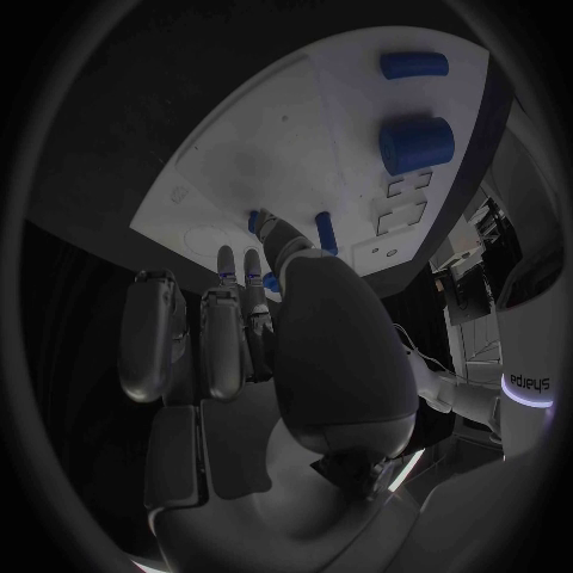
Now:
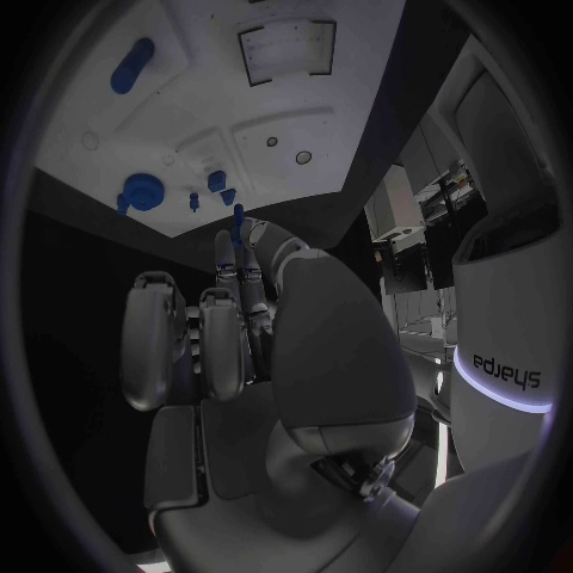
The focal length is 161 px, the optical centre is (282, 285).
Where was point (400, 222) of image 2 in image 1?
[458, 248]
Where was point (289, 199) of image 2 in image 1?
[375, 273]
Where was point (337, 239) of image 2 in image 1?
[403, 287]
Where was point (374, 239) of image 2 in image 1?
[434, 270]
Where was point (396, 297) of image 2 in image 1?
[462, 327]
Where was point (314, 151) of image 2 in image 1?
[399, 247]
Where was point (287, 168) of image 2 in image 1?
[379, 259]
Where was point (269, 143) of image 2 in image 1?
[373, 250]
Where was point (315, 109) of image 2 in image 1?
[403, 228]
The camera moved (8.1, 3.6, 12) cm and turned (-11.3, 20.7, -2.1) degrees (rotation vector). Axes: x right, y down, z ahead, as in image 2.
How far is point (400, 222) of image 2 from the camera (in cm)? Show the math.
In image 1: (458, 248)
Lens distortion: too large to triangulate
Depth by eye: about 123.2 cm
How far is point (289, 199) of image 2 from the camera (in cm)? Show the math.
In image 1: (375, 273)
Lens distortion: too large to triangulate
Depth by eye: about 29.7 cm
